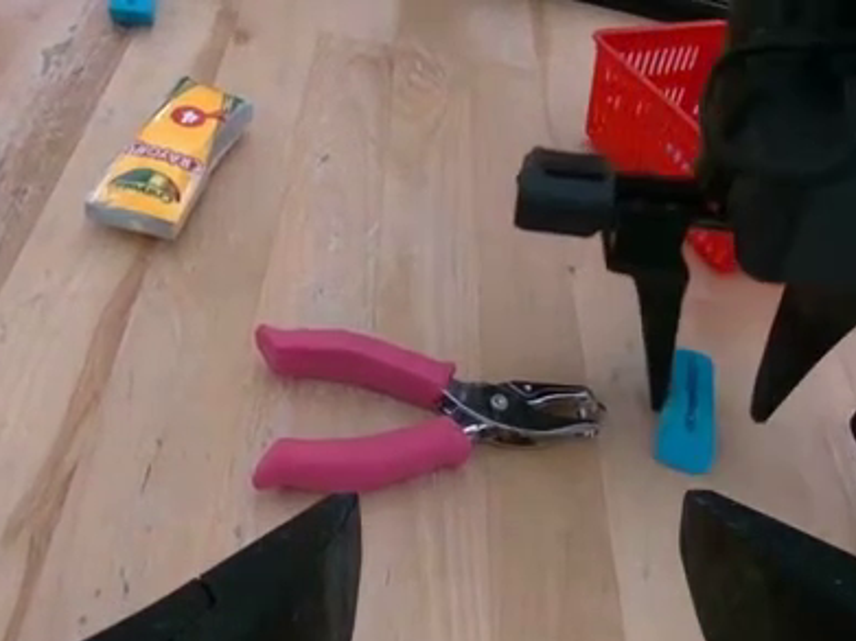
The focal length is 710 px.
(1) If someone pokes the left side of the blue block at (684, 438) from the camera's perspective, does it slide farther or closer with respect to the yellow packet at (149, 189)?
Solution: Farther.
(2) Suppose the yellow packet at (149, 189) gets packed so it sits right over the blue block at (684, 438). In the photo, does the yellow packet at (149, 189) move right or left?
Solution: Right.
